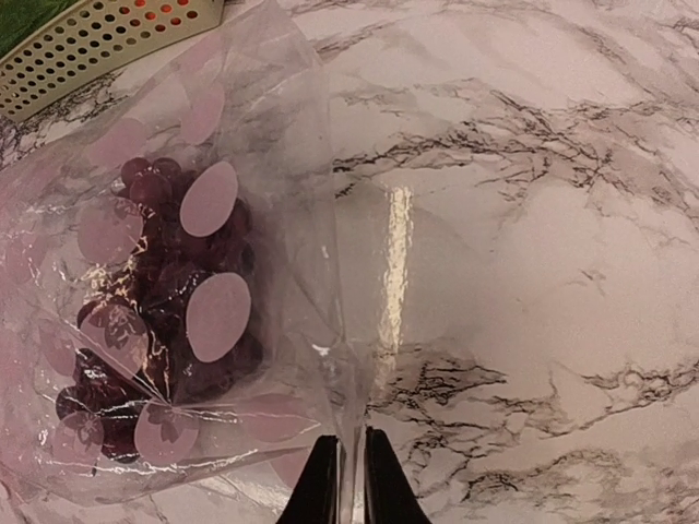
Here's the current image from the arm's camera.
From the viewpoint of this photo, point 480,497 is 141 millimeters away.
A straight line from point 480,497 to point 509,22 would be 282 millimeters long.
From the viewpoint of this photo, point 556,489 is 133 millimeters away.
